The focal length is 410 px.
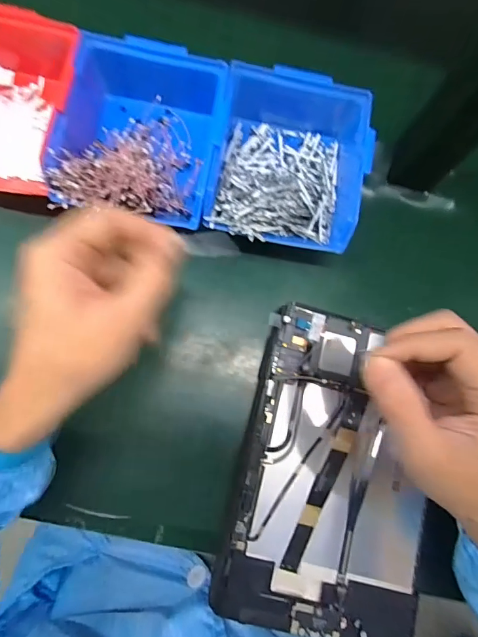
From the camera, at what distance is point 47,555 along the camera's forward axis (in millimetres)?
447

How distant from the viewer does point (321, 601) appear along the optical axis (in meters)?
0.304

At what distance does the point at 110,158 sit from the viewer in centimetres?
33.3

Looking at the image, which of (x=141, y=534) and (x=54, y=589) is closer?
(x=141, y=534)

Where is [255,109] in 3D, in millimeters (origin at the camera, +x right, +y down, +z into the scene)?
(16, -200, 392)

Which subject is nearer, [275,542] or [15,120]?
[275,542]

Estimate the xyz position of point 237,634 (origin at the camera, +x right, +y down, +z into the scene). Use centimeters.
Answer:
(-0.1, 24.7, 32.1)

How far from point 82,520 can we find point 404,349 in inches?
10.76

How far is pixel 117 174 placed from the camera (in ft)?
1.060

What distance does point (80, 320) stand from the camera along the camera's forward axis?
21.1cm

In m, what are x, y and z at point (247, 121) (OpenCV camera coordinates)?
(0.008, -0.189, 0.393)

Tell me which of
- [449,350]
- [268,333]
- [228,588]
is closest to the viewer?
[449,350]

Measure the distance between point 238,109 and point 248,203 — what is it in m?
0.111

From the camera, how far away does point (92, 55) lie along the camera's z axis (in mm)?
336

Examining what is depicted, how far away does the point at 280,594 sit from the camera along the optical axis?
0.993 feet

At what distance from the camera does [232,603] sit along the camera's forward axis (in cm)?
29.9

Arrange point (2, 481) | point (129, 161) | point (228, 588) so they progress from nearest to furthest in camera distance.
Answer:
point (2, 481), point (228, 588), point (129, 161)

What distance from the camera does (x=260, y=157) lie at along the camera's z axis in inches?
15.34

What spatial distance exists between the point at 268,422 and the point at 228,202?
0.183 m

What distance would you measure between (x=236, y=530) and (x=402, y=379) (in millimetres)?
177

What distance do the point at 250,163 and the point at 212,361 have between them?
0.189 meters

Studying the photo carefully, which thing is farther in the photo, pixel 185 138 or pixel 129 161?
pixel 185 138
